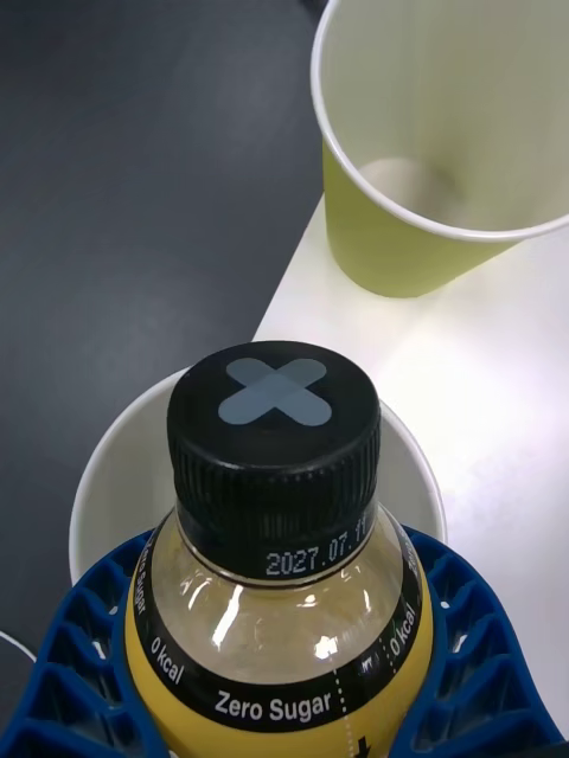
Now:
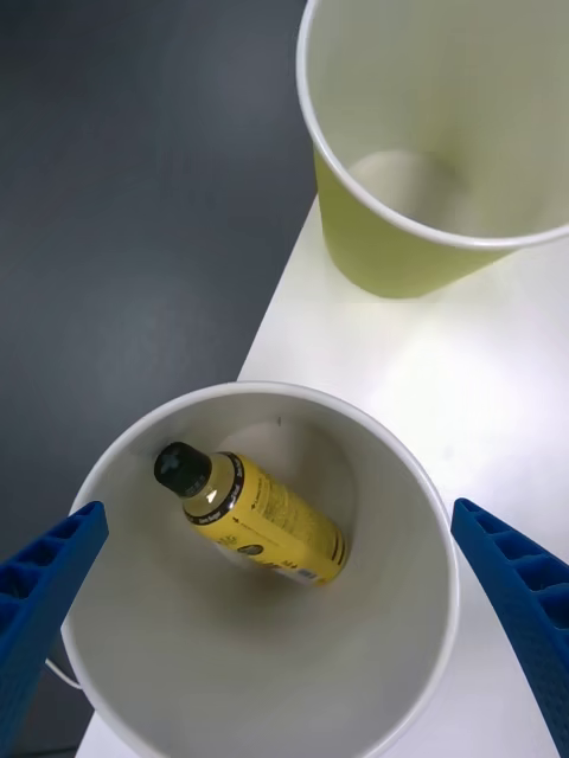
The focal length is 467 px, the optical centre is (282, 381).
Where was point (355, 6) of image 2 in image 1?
[364, 15]
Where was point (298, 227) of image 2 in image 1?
[302, 228]
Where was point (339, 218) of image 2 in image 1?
[345, 214]
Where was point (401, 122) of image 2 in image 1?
[403, 128]
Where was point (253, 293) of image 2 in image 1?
[257, 290]
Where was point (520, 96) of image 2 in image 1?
[518, 105]
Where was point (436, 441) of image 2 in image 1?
[433, 436]
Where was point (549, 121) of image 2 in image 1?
[544, 128]
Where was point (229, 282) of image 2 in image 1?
[234, 279]
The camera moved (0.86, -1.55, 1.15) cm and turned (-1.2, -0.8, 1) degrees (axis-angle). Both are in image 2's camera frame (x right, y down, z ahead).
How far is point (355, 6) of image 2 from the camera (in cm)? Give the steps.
Match in image 1: (364, 15)
Lens distortion: small
Without the rotation = (364, 15) rotated by (1.2, 0.8, -1) degrees = (366, -3)
Parallax in x = 366 - 355 = 11 px
Pixels from centre = 366 - 282 = 84 px
Depth = (focal length * move right - pixels from centre * move ahead) / parallax = (467 * 0.86 - 84 * 1.15) / 11 = (401.62 - 96.6) / 11 = 305.02 / 11 = 27.7 cm
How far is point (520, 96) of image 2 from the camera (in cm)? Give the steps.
Match in image 1: (518, 105)
Lens distortion: small
Without the rotation = (518, 105) rotated by (1.2, 0.8, -1) degrees = (524, 85)
Parallax in y = 85 - 96 = -11 px
Pixels from centre = 85 - 381 = -296 px
Depth = (focal length * move down - pixels from centre * move ahead) / parallax = (467 * (-1.55) - (-296) * 1.15) / (-11) = (-723.85 - (-340.4)) / (-11) = -383.45 / (-11) = 34.9 cm
